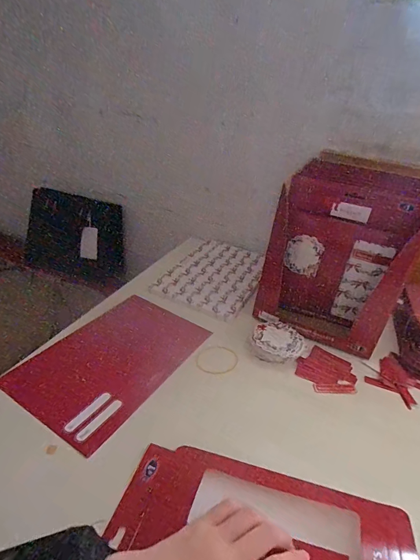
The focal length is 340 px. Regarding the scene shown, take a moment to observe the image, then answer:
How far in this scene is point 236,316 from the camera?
1.964ft

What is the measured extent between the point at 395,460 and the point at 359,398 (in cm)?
8.6

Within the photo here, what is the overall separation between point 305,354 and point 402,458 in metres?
0.180

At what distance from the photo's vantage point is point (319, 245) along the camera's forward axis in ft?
1.798

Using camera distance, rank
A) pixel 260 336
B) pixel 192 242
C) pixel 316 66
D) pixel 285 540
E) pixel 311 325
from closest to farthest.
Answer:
1. pixel 285 540
2. pixel 260 336
3. pixel 311 325
4. pixel 316 66
5. pixel 192 242

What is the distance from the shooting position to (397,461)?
408 millimetres

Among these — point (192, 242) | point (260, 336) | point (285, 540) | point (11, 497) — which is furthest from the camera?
point (192, 242)

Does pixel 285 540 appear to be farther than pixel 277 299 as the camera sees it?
No

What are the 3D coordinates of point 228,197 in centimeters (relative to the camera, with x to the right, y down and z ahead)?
(4.4, -19.5, 81.3)

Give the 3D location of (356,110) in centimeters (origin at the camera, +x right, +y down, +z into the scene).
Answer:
(28.0, -32.4, 65.6)

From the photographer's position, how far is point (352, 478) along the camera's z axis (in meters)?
0.387

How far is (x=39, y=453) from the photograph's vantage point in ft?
1.203

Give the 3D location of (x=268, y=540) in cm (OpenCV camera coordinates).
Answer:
(4.5, 19.9, 26.2)

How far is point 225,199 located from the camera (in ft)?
2.678

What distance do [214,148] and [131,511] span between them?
685 millimetres

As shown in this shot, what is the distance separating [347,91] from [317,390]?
54.9cm

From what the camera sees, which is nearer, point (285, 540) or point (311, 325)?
point (285, 540)

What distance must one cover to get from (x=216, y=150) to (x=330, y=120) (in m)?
0.245

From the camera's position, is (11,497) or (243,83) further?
(243,83)

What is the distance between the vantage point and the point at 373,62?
0.616 m

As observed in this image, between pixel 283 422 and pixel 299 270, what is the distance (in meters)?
0.247

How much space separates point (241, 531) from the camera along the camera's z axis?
10.44 inches

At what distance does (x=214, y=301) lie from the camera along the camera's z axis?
0.629 m
